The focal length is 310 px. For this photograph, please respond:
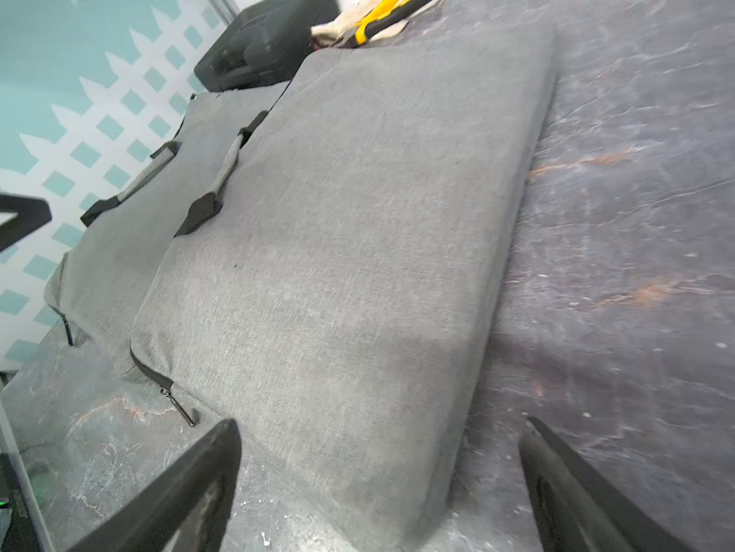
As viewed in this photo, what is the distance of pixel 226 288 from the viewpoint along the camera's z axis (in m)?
0.255

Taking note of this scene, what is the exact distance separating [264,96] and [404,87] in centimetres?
26.3

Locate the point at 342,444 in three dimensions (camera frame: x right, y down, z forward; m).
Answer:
(-0.014, 0.088, 0.176)

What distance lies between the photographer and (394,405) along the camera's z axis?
6.75 inches

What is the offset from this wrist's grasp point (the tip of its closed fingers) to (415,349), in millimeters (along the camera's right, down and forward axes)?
(23, -9, 83)

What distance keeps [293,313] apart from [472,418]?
0.434 feet

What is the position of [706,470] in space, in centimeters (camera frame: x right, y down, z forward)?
(15.2, 8.1, 13.2)

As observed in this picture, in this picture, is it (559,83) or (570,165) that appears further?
(559,83)

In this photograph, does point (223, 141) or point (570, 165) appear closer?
point (570, 165)

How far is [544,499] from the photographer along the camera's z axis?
8.3 centimetres

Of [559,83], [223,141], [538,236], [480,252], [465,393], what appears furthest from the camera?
[223,141]

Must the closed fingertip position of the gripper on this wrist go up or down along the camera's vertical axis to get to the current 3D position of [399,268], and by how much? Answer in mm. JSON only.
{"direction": "up", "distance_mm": 54}

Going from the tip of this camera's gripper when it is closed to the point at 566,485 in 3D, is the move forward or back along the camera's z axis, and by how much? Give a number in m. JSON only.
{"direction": "back", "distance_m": 0.024}

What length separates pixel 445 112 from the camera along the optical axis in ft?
0.865

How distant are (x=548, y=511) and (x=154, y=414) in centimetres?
34.2

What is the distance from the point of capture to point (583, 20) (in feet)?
0.985

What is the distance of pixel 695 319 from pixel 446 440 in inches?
5.79

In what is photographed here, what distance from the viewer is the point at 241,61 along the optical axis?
21.88 inches

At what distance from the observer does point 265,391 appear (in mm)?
210

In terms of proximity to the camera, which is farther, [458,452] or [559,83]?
[559,83]

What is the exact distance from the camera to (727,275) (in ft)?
0.523

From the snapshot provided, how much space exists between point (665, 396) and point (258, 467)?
25.4cm

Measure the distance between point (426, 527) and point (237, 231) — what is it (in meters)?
0.240

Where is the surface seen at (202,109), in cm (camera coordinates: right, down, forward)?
(-28.5, -26.9, 54.6)

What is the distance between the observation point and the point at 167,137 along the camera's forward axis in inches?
25.91

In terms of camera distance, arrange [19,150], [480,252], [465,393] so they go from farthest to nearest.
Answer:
[19,150]
[480,252]
[465,393]

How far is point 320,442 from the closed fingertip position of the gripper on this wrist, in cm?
10.0
